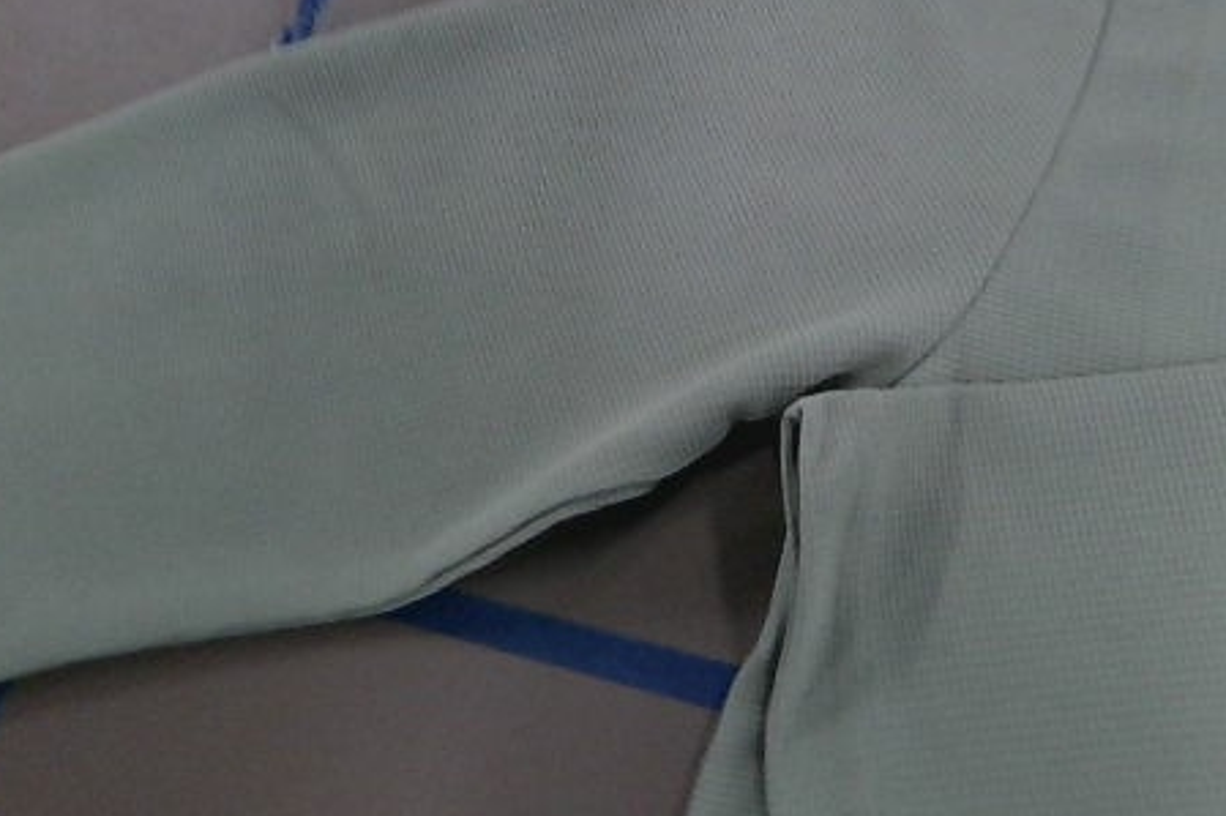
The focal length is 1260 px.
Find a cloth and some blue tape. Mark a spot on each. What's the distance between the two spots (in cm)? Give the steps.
Cloth: pixel (1096, 154), depth ≈ 31.5 cm
Blue tape: pixel (670, 672), depth ≈ 27.5 cm
Offset in the image plane ≈ 15.6 cm
Depth offset = 31.5 - 27.5 = 4.0 cm
Total distance = √(offset in the image plane² + depth offset²) = √(15.6² + 4.0²) = 16.1 cm
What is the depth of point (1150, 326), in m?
0.29
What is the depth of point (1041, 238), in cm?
30.6
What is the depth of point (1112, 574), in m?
0.27
